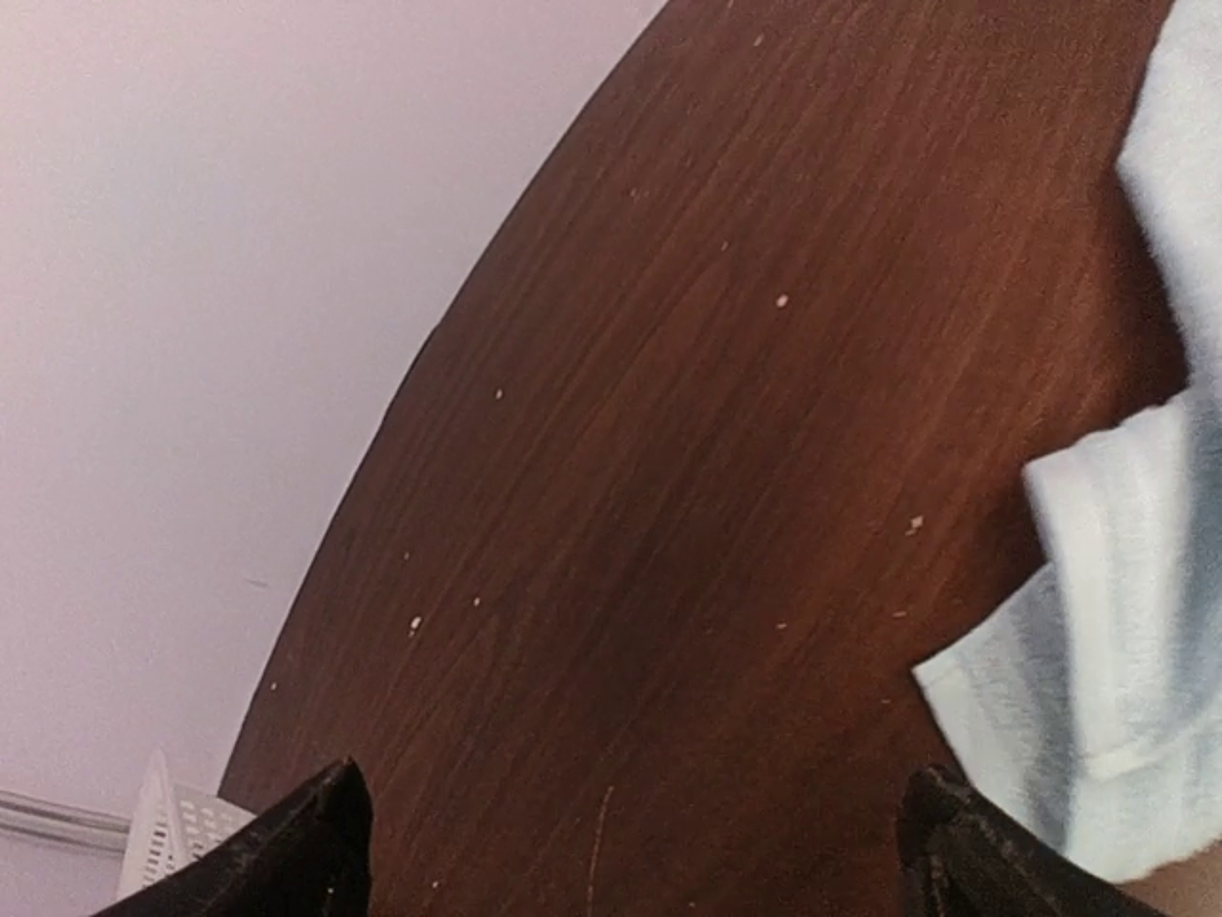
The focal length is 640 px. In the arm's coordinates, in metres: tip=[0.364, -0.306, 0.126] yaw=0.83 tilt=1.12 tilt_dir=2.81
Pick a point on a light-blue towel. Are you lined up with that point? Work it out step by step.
Light-blue towel: at (1075, 705)
Spot straight below the gripper: (860, 806)
Error right in the picture ≈ 0.066 m
Error up in the picture ≈ 0.013 m
Picture right, in the arm's axes = (cos(yaw), sin(yaw)) = (cos(0.83), sin(0.83)) = (0.675, 0.738)
Picture up, in the arm's axes = (-sin(yaw), cos(yaw)) = (-0.738, 0.675)
Move = error right · picture right + error up · picture up = 0.066 · (0.675, 0.738) + 0.013 · (-0.738, 0.675) = (0.035, 0.057) m
New position = tip + move = (0.364, -0.306) + (0.035, 0.057) = (0.399, -0.249) m
Length of the move = √(0.035² + 0.057²) = 0.067 m
Lined up (within 0.02 m)? 0.067 ≥ 0.02, so no
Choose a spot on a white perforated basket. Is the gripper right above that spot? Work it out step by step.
White perforated basket: at (180, 822)
Spot straight below the gripper: (860, 806)
Error right in the picture ≈ -0.314 m
Error up in the picture ≈ -0.033 m
Picture right, in the arm's axes = (cos(yaw), sin(yaw)) = (cos(0.83), sin(0.83)) = (0.675, 0.738)
Picture up, in the arm's axes = (-sin(yaw), cos(yaw)) = (-0.738, 0.675)
Move = error right · picture right + error up · picture up = -0.314 · (0.675, 0.738) + (-0.033) · (-0.738, 0.675) = (-0.188, -0.254) m
New position = tip + move = (0.364, -0.306) + (-0.188, -0.254) = (0.176, -0.560) m
Length of the move = √((-0.188)² + (-0.254)²) = 0.316 m
Lined up (within 0.02 m)? 0.316 ≥ 0.02, so no
